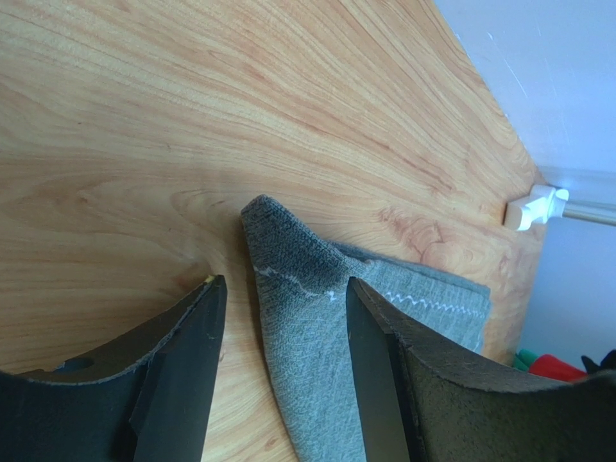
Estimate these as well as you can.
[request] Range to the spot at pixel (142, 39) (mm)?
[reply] 111 millimetres.
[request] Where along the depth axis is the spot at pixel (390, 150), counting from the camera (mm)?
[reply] 243 millimetres.
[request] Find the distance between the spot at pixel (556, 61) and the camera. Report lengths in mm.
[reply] 298 millimetres.
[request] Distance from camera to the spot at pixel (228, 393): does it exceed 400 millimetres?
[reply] No.
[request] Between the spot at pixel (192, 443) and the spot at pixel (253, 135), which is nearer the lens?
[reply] The spot at pixel (192, 443).
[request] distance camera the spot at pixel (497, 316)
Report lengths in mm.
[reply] 629 millimetres.
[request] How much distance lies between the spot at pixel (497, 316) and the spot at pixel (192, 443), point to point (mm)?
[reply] 618 millimetres.
